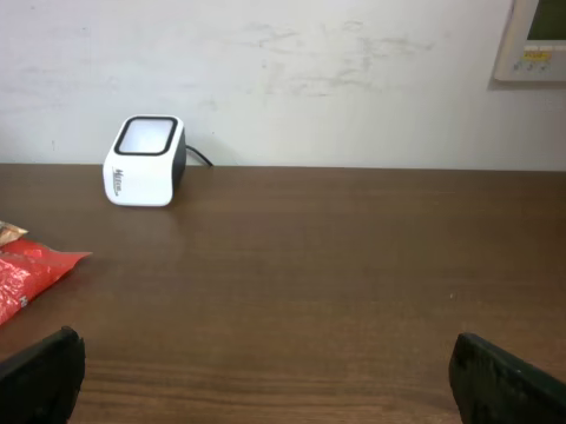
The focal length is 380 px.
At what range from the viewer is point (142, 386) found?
27.0 cm

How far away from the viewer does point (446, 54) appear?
0.560m

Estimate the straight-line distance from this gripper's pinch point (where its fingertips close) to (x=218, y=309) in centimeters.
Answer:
25.7

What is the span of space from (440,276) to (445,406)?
0.498 ft

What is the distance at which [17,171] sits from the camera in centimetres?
58.5

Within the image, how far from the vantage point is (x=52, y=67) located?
55.1cm

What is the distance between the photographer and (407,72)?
0.570 meters

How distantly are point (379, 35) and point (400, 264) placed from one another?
33.3 cm

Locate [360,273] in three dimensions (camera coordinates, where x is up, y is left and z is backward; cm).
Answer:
(-6.3, -7.8, -39.3)

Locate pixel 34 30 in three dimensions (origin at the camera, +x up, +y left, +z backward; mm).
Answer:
(261, 355, -525)

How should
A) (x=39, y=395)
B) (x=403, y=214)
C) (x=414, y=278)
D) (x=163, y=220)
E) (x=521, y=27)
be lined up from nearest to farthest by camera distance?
1. (x=39, y=395)
2. (x=414, y=278)
3. (x=163, y=220)
4. (x=403, y=214)
5. (x=521, y=27)

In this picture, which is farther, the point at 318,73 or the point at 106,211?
the point at 318,73

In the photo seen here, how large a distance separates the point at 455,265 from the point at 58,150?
0.611 m

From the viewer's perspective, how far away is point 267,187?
1.838 feet

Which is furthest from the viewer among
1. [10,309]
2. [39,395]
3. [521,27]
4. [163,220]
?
[521,27]

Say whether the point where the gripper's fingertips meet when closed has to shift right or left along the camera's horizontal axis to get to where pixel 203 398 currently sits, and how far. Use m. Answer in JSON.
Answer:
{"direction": "left", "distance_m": 0.051}

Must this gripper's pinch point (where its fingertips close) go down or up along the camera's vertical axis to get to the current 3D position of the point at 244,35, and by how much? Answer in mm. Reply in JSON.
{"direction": "up", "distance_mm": 284}

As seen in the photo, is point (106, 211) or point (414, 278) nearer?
point (414, 278)

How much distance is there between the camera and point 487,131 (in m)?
0.618

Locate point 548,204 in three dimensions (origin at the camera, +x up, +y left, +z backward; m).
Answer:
(0.011, -0.368, -0.543)

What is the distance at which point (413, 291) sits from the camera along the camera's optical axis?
37.2cm

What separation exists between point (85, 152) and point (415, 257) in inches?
20.91

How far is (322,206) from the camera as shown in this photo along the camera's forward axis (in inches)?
20.27

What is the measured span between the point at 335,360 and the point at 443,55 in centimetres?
47.2

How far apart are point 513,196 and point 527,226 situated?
87 mm

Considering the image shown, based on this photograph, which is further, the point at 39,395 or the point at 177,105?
the point at 177,105

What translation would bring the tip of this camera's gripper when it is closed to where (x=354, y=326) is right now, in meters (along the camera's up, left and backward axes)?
(-0.063, -0.065, -0.234)
